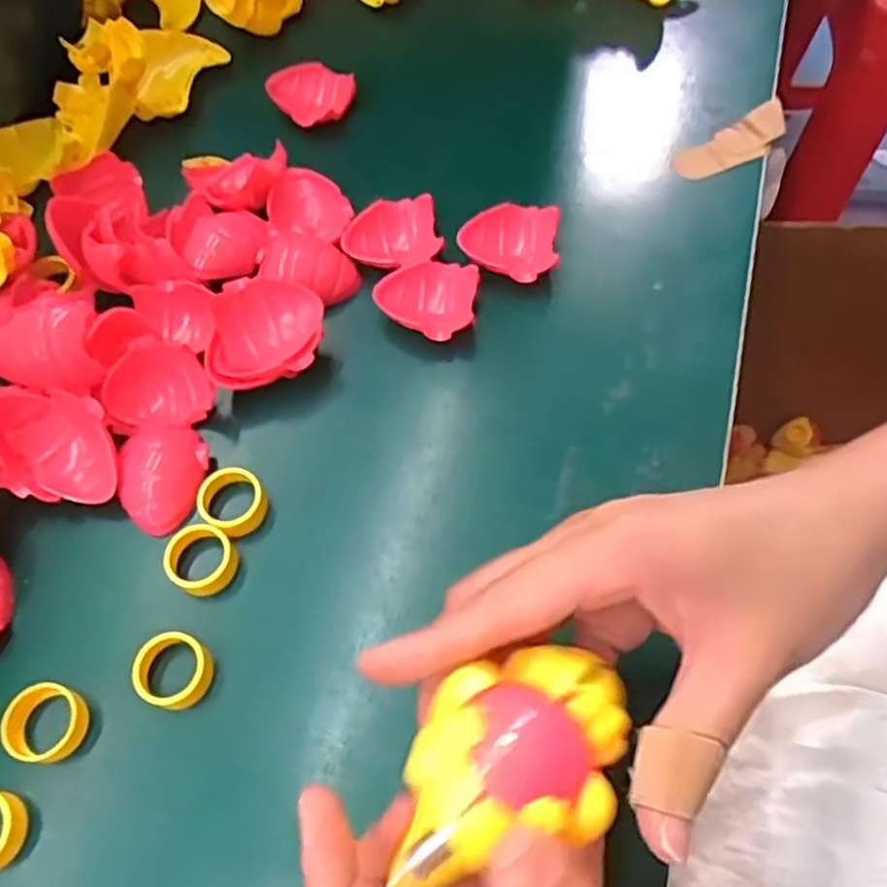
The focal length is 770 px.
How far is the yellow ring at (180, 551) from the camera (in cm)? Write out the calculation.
Edge pixels: (162, 560), (239, 560)
Physical size: about 2.9 cm
Size in the image = 239 - 162 = 77 px
Depth = focal length * physical size / size in the image = 770 * 2.9 / 77 = 29.0 cm
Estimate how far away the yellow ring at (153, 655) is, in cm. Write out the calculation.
Edge pixels: (130, 671), (214, 671)
Physical size: about 3.0 cm
Size in the image = 214 - 130 = 84 px
Depth = focal length * physical size / size in the image = 770 * 3.0 / 84 = 27.5 cm
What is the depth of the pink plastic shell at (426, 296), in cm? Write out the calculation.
Edge pixels: (372, 296), (476, 296)
Physical size: about 4.6 cm
Size in the image = 476 - 372 = 104 px
Depth = focal length * physical size / size in the image = 770 * 4.6 / 104 = 34.1 cm
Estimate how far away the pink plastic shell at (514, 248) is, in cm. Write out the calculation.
Edge pixels: (456, 239), (556, 239)
Physical size: about 4.5 cm
Size in the image = 556 - 456 = 100 px
Depth = focal length * physical size / size in the image = 770 * 4.5 / 100 = 34.6 cm
